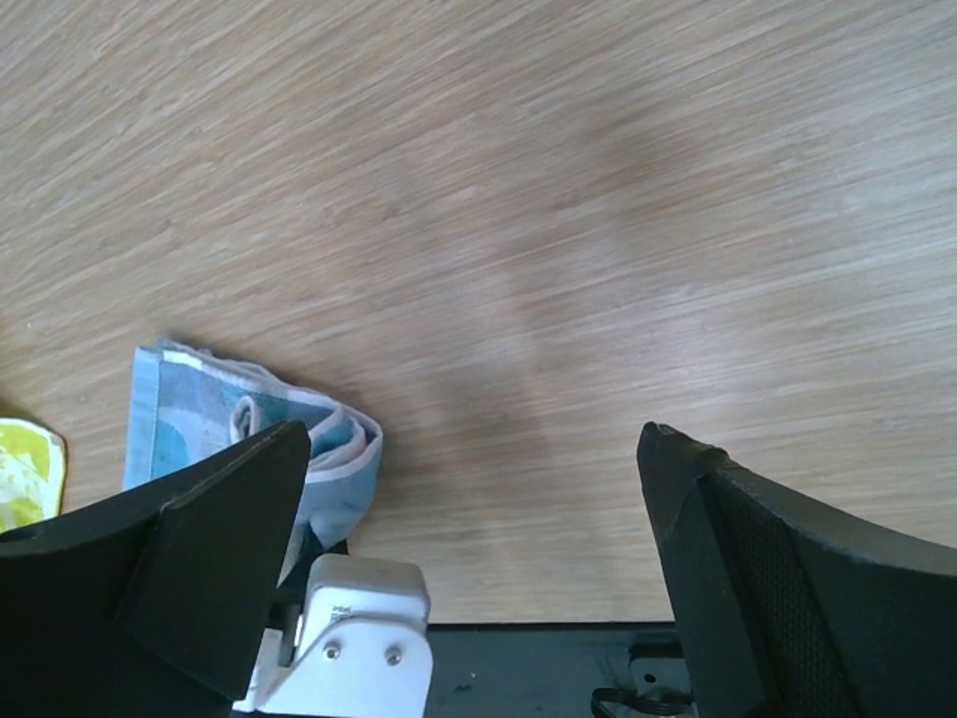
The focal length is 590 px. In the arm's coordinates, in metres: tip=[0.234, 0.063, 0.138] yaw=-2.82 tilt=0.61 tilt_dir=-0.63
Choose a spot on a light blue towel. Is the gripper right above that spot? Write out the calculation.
Light blue towel: pixel (198, 403)
Where the gripper would land: (582, 299)
Gap right in the picture ≈ -0.220 m
Gap up in the picture ≈ -0.085 m
Picture right, in the arm's axes = (cos(yaw), sin(yaw)) = (cos(-2.82), sin(-2.82)) = (-0.949, -0.316)
Picture up, in the arm's axes = (-sin(yaw), cos(yaw)) = (0.316, -0.949)
Move = gap right × picture right + gap up × picture up = -0.220 × (-0.949, -0.316) + (-0.085) × (0.316, -0.949) = (0.182, 0.150) m
Target = tip + move = (0.234, 0.063) + (0.182, 0.150) = (0.416, 0.213) m
Distance to move = √(0.182² + 0.150²) = 0.236 m
Lined up (within 0.02 m)? 0.236 ≥ 0.02, so no
